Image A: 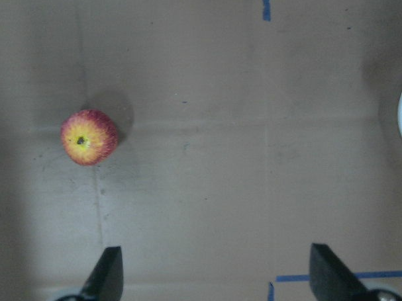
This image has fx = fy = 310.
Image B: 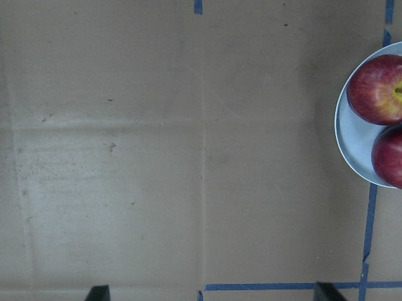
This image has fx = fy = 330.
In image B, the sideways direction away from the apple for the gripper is left.
